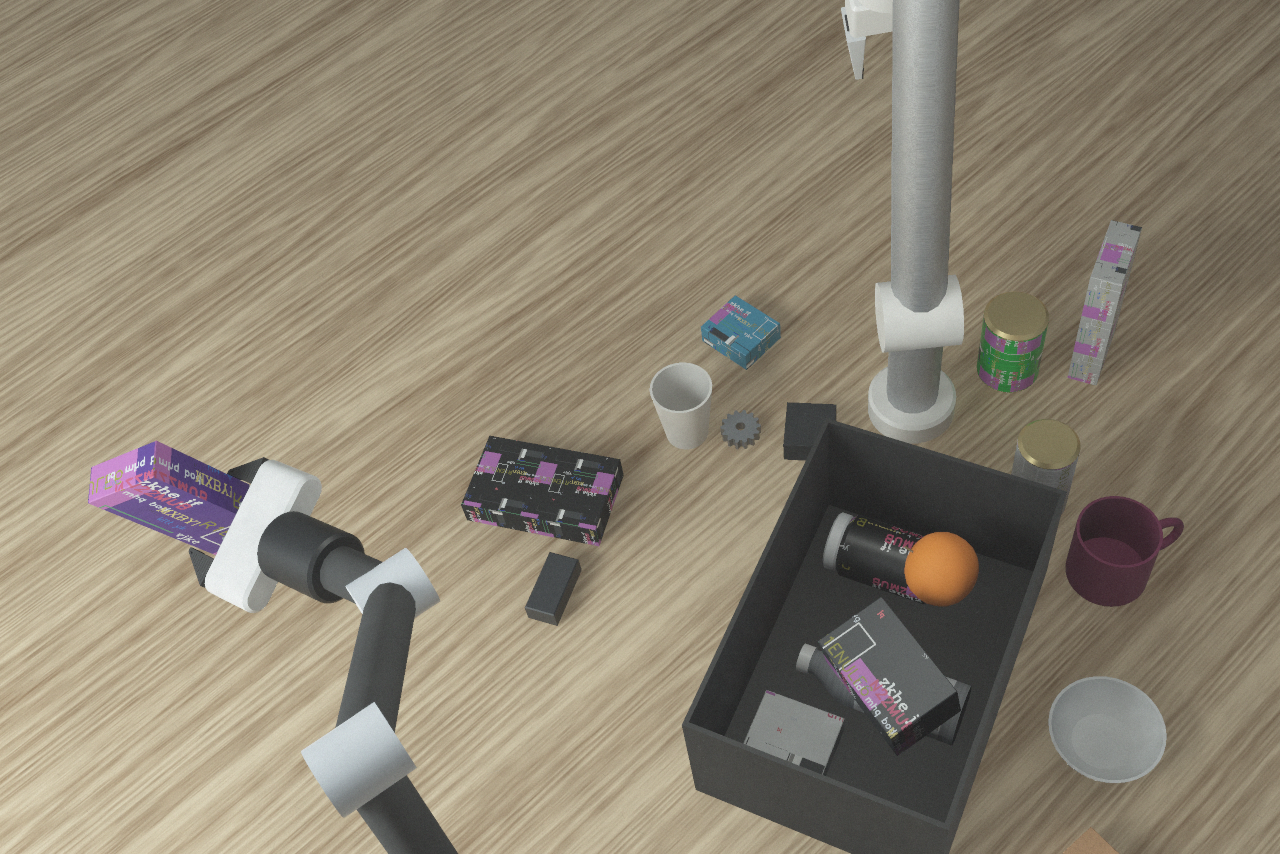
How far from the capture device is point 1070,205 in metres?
1.875

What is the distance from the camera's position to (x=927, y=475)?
1.509 metres

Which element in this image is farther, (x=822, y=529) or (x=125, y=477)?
(x=822, y=529)

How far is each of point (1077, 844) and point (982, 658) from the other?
8.83 inches

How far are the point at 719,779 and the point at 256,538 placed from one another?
515 millimetres

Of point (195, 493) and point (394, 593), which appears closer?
point (394, 593)

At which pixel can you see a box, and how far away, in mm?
[169,494], 1270 mm

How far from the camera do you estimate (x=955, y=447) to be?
1677mm

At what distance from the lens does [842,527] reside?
155.0cm

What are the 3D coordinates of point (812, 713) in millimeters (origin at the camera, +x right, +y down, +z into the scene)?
(180, 299, 1470)

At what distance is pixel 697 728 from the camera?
4.359 ft

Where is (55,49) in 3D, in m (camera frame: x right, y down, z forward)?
(-0.959, -0.619, 2.310)

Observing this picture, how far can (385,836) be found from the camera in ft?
3.282

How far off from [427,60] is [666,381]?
80.4 cm

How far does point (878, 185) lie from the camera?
76.13 inches

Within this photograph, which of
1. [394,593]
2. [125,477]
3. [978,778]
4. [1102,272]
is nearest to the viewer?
[394,593]

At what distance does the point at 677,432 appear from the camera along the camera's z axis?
1.682 meters

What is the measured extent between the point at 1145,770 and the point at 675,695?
1.591 feet
